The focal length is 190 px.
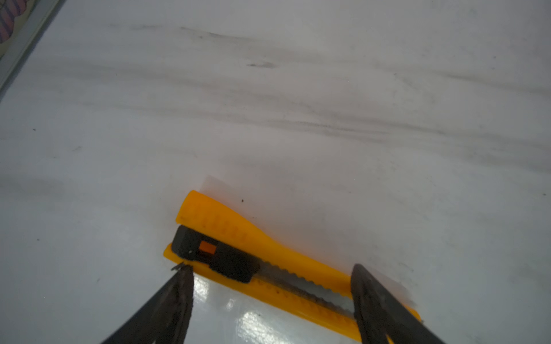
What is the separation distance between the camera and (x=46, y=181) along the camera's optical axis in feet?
0.371

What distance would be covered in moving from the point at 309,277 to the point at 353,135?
77 mm

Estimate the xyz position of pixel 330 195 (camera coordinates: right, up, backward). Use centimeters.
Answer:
(3.3, -1.5, -11.1)

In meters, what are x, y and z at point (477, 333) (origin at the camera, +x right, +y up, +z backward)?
(0.113, -0.086, -0.107)

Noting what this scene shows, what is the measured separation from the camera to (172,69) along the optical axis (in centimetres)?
11.5

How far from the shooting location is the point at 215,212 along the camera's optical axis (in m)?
0.099

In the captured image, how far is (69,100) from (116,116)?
31mm

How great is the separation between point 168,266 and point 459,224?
167 mm

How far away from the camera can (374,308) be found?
0.075 metres

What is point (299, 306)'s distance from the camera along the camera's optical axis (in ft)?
0.324

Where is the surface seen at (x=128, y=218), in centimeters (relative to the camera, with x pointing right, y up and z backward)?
(-8.3, -2.7, -11.2)

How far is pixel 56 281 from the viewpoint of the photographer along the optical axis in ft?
0.364

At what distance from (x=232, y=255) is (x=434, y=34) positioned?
0.538 feet

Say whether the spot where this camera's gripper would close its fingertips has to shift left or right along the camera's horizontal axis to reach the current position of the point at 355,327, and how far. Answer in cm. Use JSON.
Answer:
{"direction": "right", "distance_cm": 4.3}

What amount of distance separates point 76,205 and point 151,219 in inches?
1.79

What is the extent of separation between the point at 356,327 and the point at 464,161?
105 millimetres

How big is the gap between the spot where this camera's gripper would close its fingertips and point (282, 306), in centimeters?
1.7

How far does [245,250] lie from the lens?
0.097 meters

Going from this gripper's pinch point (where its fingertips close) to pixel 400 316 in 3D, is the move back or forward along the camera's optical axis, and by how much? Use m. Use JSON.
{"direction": "back", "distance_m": 0.032}

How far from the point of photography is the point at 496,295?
0.352ft

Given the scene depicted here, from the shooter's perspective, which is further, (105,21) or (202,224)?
(105,21)

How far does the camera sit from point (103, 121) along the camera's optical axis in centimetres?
11.4

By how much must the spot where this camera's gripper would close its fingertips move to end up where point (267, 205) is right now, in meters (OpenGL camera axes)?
(-0.004, 0.030, -0.016)
